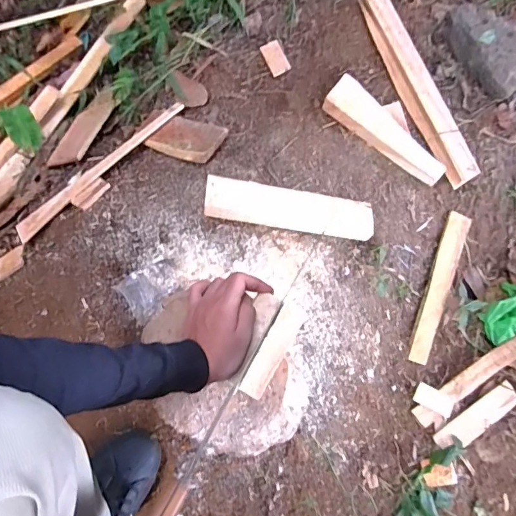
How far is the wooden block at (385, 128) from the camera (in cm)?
77.2
